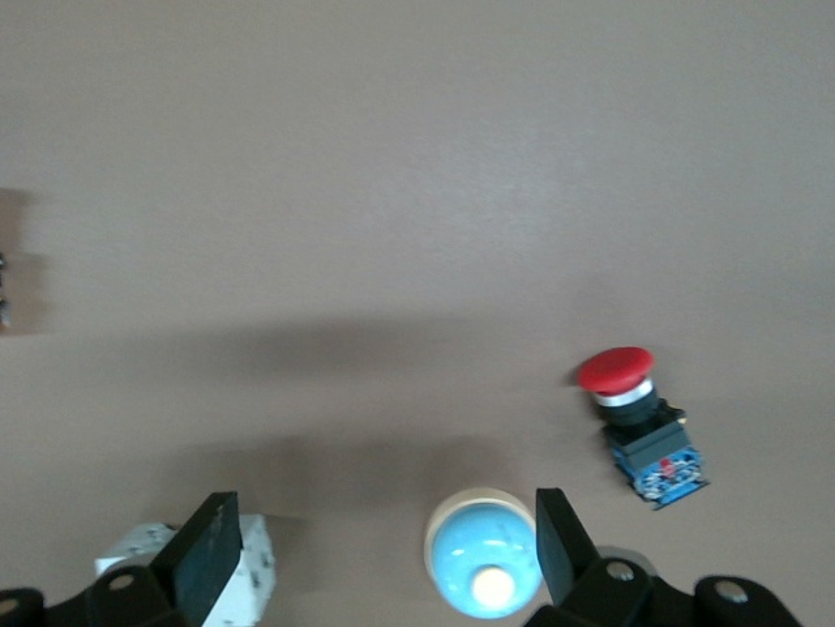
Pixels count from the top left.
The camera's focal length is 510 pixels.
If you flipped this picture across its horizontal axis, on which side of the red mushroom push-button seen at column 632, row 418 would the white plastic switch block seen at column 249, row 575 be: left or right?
left
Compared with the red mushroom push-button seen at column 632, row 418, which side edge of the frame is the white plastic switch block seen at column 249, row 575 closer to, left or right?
left
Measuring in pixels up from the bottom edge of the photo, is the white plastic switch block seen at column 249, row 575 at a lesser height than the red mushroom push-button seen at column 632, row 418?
yes
